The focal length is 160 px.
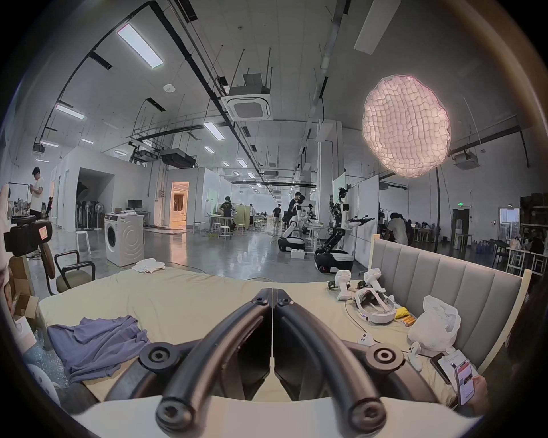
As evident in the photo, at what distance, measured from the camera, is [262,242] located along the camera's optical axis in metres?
5.439

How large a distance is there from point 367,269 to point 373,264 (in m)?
2.002

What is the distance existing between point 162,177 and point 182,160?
154.8 centimetres

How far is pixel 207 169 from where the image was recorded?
22.809 ft

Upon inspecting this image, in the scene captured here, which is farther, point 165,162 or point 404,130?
point 165,162

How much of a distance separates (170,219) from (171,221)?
0.378 ft

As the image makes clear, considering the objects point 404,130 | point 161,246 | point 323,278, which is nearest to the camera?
point 404,130

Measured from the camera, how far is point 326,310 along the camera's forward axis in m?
0.767

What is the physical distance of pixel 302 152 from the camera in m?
7.477

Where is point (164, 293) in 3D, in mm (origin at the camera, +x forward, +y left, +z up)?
(753, 652, -441)

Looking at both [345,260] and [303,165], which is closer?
[345,260]

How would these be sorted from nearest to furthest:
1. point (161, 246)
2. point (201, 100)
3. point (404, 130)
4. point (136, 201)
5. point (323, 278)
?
point (404, 130)
point (323, 278)
point (161, 246)
point (201, 100)
point (136, 201)

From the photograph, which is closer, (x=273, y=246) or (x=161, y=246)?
(x=161, y=246)

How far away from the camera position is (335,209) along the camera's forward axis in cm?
275.8

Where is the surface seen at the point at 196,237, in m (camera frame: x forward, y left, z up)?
(5.438, 2.807, -0.669)

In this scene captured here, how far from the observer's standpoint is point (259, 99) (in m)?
2.658

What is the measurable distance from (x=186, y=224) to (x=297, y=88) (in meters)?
7.241

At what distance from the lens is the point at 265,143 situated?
8.125 meters

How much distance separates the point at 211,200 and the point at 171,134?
409.0 centimetres

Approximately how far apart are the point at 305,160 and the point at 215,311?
7.888m

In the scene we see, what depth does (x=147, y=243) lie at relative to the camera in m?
3.737

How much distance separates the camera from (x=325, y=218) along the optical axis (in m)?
6.007

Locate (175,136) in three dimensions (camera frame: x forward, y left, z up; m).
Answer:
(6.480, 4.965, 4.178)
